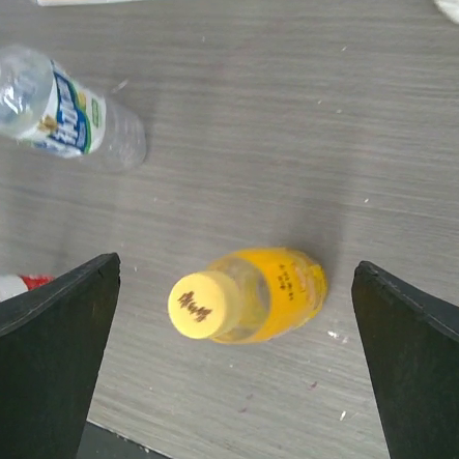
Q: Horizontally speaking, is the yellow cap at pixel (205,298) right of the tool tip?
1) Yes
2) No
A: 2
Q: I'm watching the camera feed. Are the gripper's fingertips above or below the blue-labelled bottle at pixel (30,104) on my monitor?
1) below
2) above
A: 1
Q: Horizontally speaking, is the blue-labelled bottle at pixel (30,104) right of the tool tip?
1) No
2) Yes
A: 1
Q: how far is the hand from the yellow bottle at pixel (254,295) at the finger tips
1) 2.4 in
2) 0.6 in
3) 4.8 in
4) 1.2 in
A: 1
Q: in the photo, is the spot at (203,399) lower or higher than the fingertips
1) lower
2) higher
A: 1
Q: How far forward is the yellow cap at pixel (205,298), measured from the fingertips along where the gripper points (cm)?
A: 0.6 cm
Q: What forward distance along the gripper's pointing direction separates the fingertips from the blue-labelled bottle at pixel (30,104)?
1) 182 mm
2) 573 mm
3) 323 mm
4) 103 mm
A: 1
